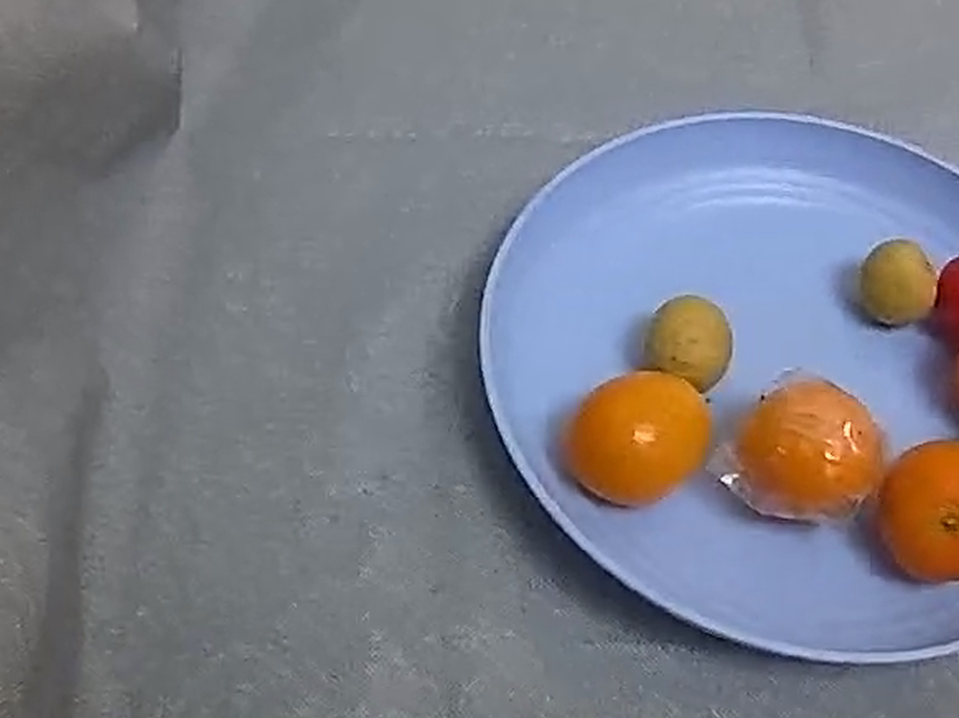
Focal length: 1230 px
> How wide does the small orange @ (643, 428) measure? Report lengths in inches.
approx. 1.6 in
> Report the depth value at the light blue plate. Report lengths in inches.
approx. 15.1 in
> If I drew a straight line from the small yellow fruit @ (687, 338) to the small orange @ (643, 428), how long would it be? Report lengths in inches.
approx. 1.5 in
